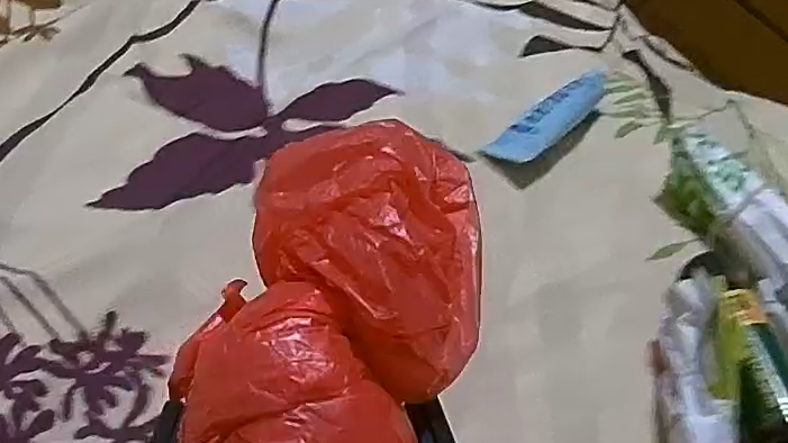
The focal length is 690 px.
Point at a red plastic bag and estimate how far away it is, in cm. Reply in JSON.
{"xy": [365, 211], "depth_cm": 10.7}
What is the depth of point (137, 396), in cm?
16.3
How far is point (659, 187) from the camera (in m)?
0.251
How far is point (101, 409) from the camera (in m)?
0.158
